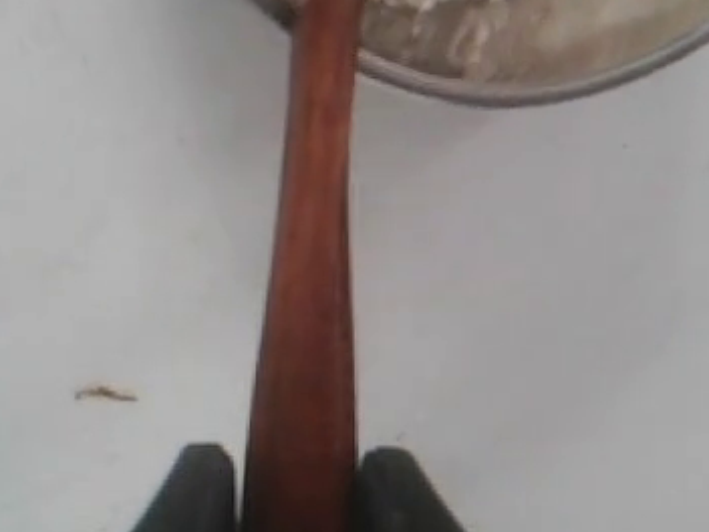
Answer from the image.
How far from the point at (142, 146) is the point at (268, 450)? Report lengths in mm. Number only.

93

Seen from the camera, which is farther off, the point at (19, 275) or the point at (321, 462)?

point at (19, 275)

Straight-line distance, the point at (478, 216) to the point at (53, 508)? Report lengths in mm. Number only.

117

